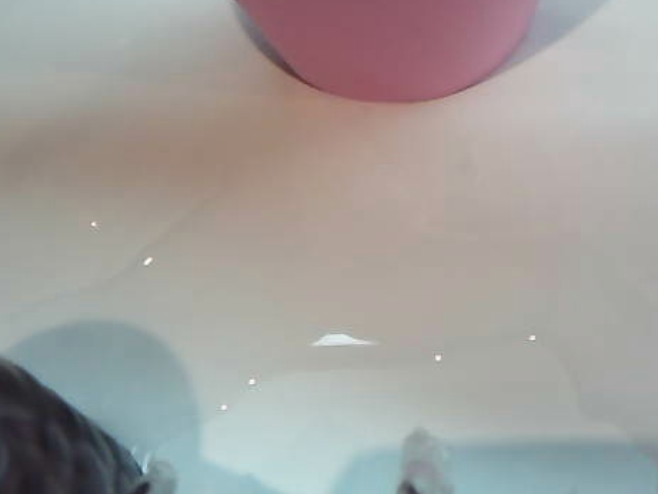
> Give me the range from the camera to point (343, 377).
Estimated at 14.5 centimeters.
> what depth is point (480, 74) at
It's about 18.4 centimeters away.
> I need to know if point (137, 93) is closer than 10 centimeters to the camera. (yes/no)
no
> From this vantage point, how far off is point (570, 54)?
Approximately 18.4 centimeters.
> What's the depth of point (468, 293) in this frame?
It's 14.9 centimeters away.
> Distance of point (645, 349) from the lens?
Maybe 13.0 centimeters.
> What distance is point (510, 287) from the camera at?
Close to 14.7 centimeters.
